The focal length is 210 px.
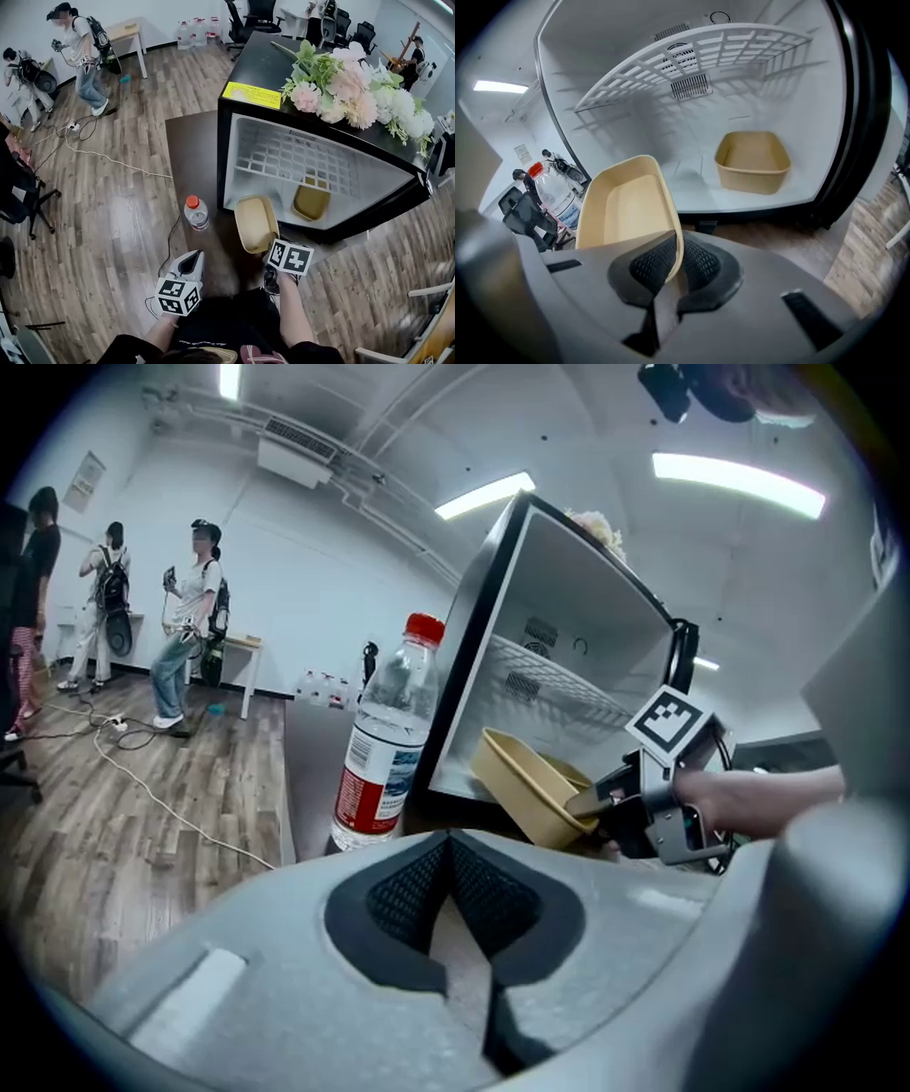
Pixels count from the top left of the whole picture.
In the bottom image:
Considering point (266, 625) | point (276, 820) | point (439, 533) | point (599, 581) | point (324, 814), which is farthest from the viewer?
point (439, 533)

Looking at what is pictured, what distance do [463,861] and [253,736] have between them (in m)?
2.320

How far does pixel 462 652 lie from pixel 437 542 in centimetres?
374.8

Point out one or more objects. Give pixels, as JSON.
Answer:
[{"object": "water bottle", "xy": [388, 739]}]

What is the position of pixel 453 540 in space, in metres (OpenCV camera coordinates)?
(0.069, -2.974, 2.849)

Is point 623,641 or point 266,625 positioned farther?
point 266,625

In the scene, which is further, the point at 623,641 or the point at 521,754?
the point at 623,641

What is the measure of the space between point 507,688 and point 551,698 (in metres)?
0.129

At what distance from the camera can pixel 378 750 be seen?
0.520 feet

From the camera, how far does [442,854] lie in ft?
0.313

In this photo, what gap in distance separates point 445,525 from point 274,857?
4.349 meters

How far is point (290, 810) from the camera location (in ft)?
0.659

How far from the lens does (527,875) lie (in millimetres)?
64

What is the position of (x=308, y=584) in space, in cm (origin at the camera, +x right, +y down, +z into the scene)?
(-185.5, -185.0, 224.3)

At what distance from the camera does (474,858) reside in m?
0.083

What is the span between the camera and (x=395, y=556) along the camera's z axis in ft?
8.679

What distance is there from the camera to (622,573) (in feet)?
0.846

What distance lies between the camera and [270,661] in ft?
7.550
